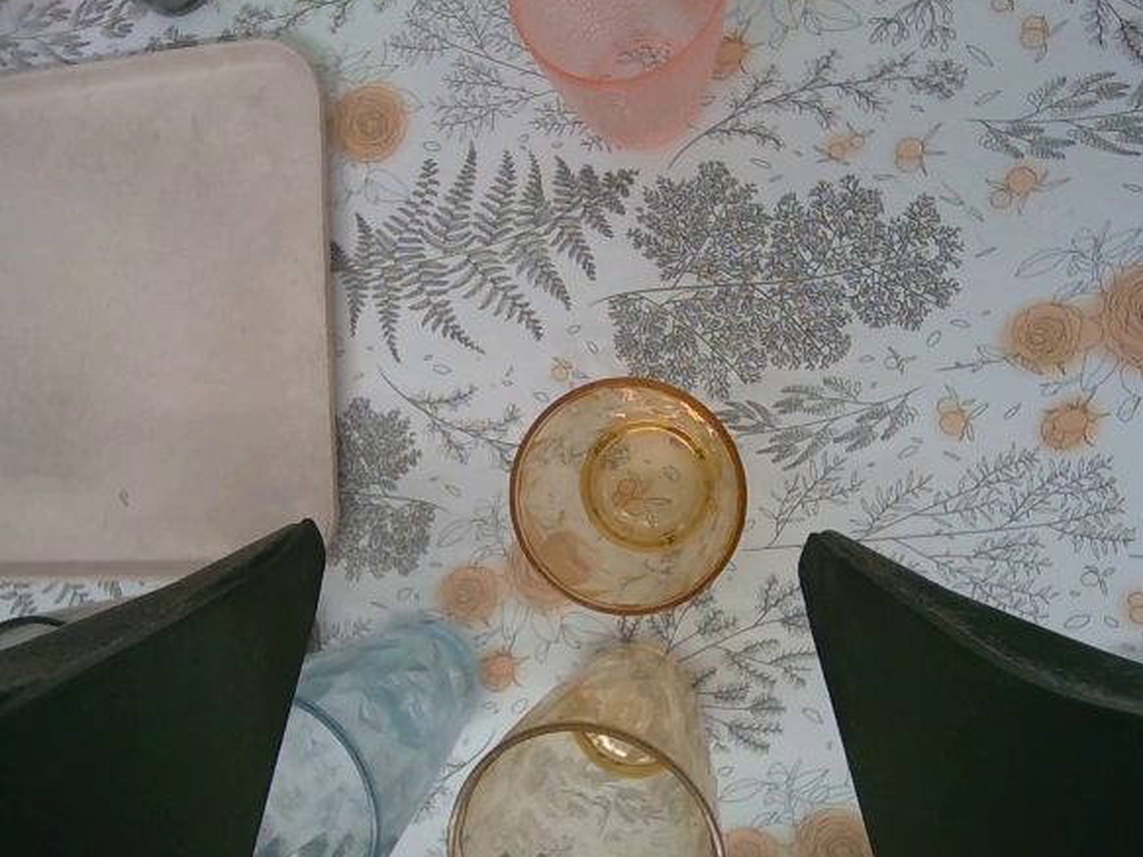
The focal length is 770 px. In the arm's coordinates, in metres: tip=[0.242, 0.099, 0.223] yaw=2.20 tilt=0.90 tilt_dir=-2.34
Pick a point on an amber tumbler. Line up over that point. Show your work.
Amber tumbler: pixel (628, 493)
Going straight down, the gripper lands at: (663, 495)
Error right in the picture ≈ -0.016 m
Error up in the picture ≈ 0.000 m
Picture right, in the arm's axes = (cos(yaw), sin(yaw)) = (cos(2.20), sin(2.20)) = (-0.589, 0.808)
Picture up, in the arm's axes = (-sin(yaw), cos(yaw)) = (-0.808, -0.589)
Move = error right × picture right + error up × picture up = -0.016 × (-0.589, 0.808) + 0.000 × (-0.808, -0.589) = (0.009, -0.013) m
Goal = tip + move = (0.242, 0.099) + (0.009, -0.013) = (0.251, 0.086) m
Distance to move = √(0.009² + (-0.013)²) = 0.016 m
Lined up already (within 0.02 m)? 0.016 < 0.02, so yes
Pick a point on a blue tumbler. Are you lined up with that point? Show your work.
Blue tumbler: pixel (359, 765)
Going straight down, the gripper lands at: (663, 495)
Error right in the picture ≈ -0.080 m
Error up in the picture ≈ -0.079 m
Picture right, in the arm's axes = (cos(yaw), sin(yaw)) = (cos(2.20), sin(2.20)) = (-0.589, 0.808)
Picture up, in the arm's axes = (-sin(yaw), cos(yaw)) = (-0.808, -0.589)
Move = error right × picture right + error up × picture up = -0.080 × (-0.589, 0.808) + (-0.079) × (-0.808, -0.589) = (0.111, -0.018) m
Goal = tip + move = (0.242, 0.099) + (0.111, -0.018) = (0.353, 0.081) m
Distance to move = √(0.111² + (-0.018)²) = 0.112 m
Lined up (within 0.02 m)? 0.112 ≥ 0.02, so no
